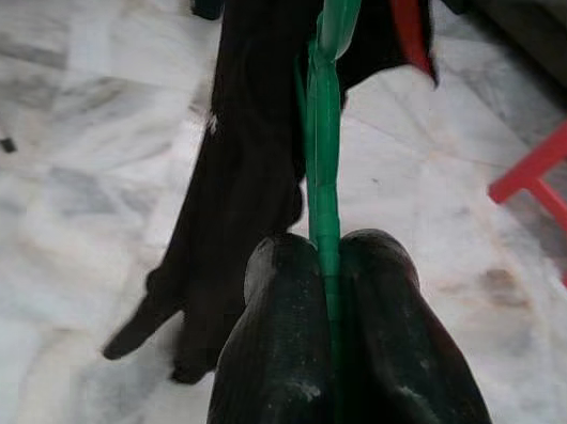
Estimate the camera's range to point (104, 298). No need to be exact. 848mm
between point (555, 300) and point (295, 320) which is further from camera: Point (555, 300)
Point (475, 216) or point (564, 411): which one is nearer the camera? Point (564, 411)
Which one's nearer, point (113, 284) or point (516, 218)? Point (113, 284)
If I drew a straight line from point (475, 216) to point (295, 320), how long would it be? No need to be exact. 1105mm
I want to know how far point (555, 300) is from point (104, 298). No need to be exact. 986mm
